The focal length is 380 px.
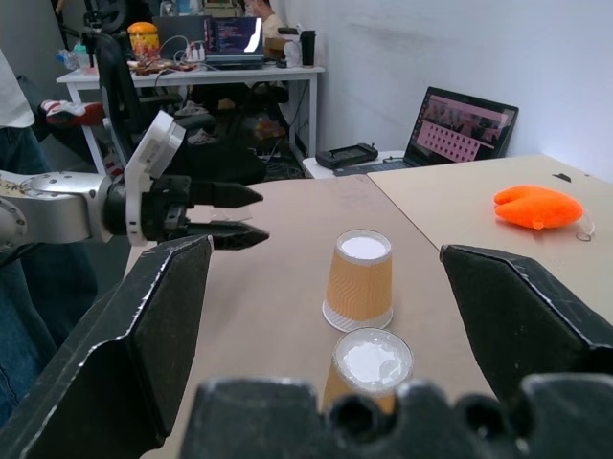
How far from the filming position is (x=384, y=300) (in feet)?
1.204

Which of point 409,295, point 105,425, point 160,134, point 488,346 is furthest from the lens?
point 409,295

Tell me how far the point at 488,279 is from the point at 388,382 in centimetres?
17.2

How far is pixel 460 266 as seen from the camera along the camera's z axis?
0.092 meters

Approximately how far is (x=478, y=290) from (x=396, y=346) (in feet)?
0.584

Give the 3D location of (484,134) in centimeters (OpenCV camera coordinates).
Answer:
(45.2, -23.2, 93.2)

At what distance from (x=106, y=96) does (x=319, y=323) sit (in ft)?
3.958

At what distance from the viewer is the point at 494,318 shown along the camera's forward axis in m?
0.079

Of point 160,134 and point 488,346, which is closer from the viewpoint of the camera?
point 488,346

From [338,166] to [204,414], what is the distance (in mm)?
1188

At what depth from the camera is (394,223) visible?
579 millimetres

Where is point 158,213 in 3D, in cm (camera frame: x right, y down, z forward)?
(-12.4, -1.3, 33.0)

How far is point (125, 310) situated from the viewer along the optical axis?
2.45 inches

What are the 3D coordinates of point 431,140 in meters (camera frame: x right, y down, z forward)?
(0.389, -0.264, 1.132)

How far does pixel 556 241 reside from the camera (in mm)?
514

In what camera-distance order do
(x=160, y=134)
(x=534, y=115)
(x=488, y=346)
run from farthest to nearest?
(x=534, y=115) → (x=160, y=134) → (x=488, y=346)

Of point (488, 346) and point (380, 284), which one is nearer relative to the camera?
point (488, 346)

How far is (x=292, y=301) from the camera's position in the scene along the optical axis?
0.421 m

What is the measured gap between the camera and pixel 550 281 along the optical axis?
0.230 feet

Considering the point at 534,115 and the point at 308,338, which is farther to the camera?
the point at 534,115

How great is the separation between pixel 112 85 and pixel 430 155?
41.42 inches

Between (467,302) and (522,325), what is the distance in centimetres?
2.0

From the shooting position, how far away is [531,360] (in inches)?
2.68
